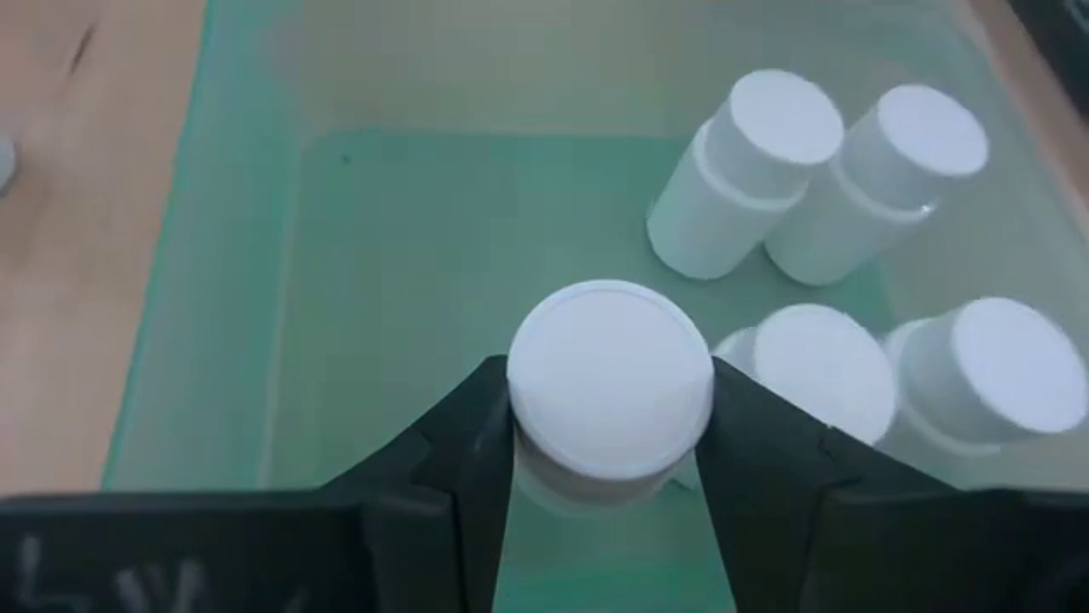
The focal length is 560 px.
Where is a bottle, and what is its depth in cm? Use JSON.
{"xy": [769, 137], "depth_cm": 15.7}
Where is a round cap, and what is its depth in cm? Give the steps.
Pixel: (610, 372)
Edge pixels: (509, 380), (712, 380)
Span in the image = 712 - 509 = 203 px
Real span: about 3.5 cm
Depth = focal length * real span / span in the image = 560 * 3.5 / 203 = 9.7 cm
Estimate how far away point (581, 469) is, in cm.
8.7
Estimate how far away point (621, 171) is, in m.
0.233
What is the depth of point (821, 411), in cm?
12.0
